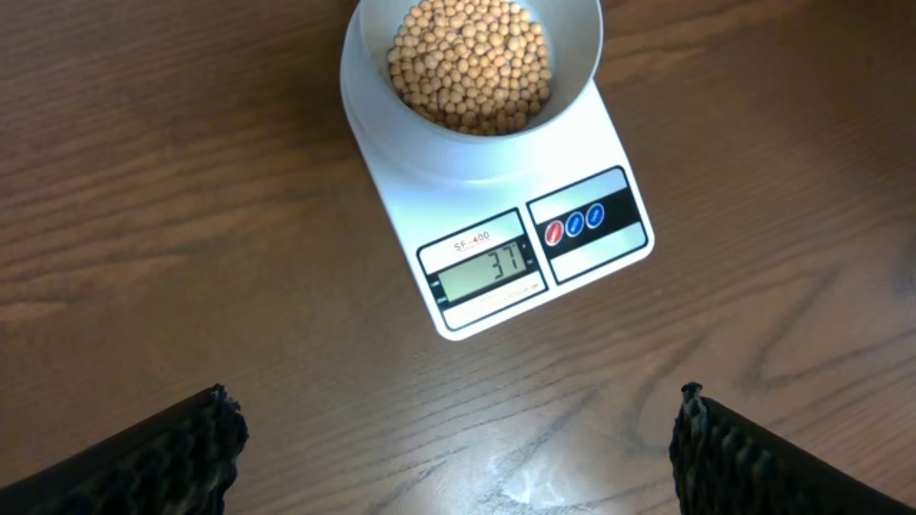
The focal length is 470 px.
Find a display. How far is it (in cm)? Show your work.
Position in the image: (494, 265)
Endpoints: (444, 287), (520, 255)
Apparent size = sqrt((520 - 444)^2 + (287 - 255)^2) = 82 px
Physical size: about 5.1 cm
Depth = focal length * physical size / apparent size = 470 * 5.1 / 82 = 29.2 cm
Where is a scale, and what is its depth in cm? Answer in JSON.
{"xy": [517, 209], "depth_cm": 28.5}
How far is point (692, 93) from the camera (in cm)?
32.6
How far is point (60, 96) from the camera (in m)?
0.282
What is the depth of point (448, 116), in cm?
25.4
